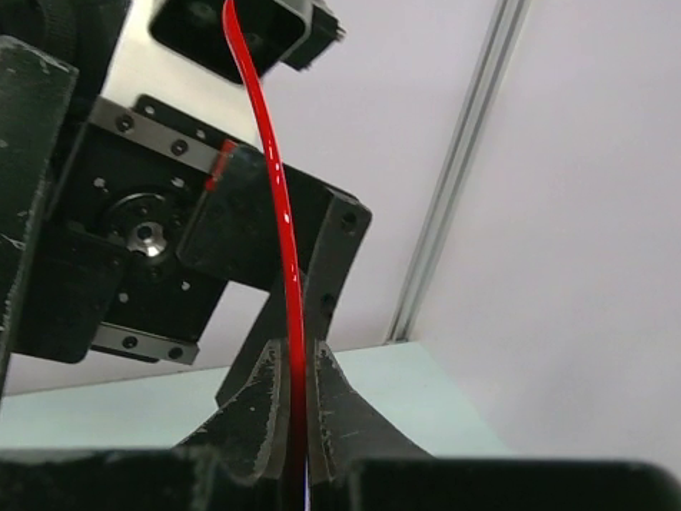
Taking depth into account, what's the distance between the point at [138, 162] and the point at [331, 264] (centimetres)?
It's about 8.1 centimetres.
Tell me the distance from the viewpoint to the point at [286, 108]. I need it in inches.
It's 29.3 inches away.
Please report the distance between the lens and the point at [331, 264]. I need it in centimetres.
Approximately 21.6 centimetres.
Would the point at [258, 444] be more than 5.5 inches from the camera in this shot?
No
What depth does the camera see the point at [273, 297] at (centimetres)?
It's about 21.7 centimetres away.
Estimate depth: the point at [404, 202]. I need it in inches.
Approximately 36.2 inches.
